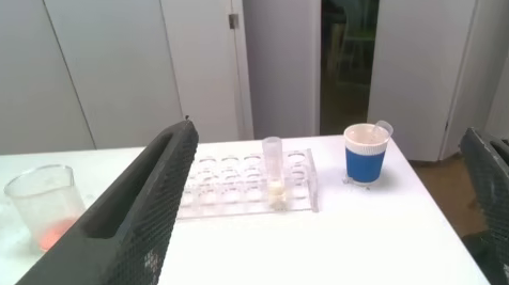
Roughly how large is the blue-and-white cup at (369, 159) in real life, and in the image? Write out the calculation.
Physical size ≈ 10.2 cm
Edge pixels: (368, 124), (371, 181)
Size in the image = √((371 - 368)² + (181 - 124)²) = 57 px
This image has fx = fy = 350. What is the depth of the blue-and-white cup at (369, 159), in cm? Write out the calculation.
Distance = focal length × physical size / size in the image = 350 × 10.2 / 57 = 62.6 cm
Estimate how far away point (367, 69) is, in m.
2.894
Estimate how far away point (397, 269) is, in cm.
46.5
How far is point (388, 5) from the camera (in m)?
1.475
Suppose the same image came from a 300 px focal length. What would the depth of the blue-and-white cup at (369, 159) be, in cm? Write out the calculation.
Distance = focal length × physical size / size in the image = 300 × 10.2 / 57 = 53.7 cm
